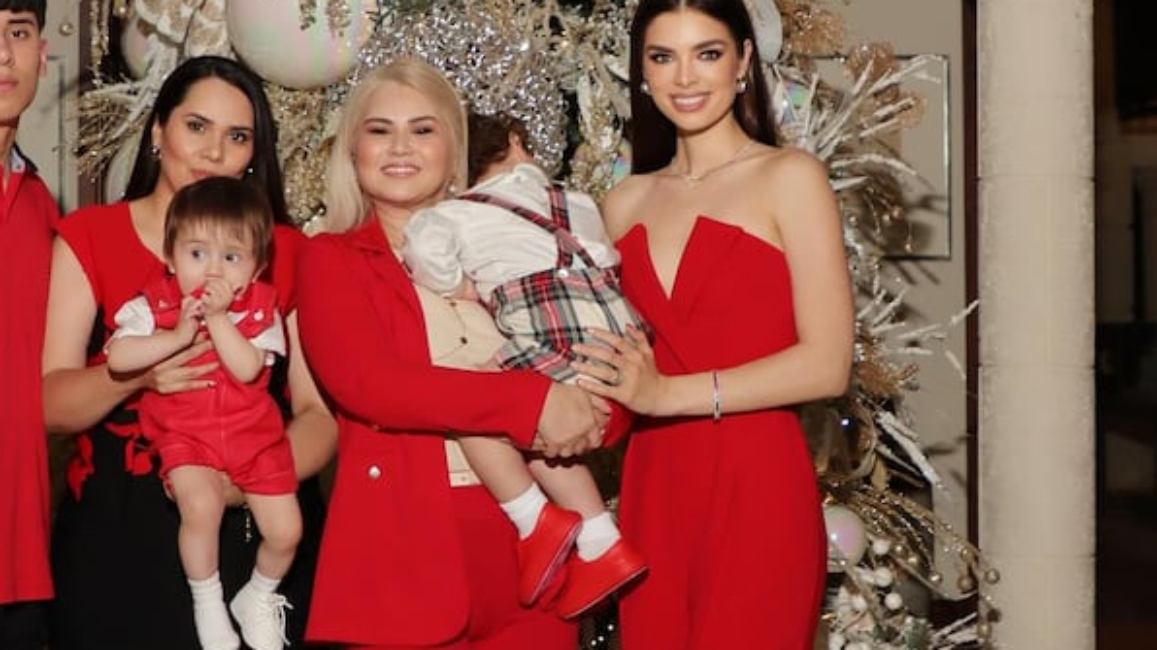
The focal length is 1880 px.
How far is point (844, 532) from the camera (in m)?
3.582
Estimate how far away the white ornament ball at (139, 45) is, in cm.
383.0
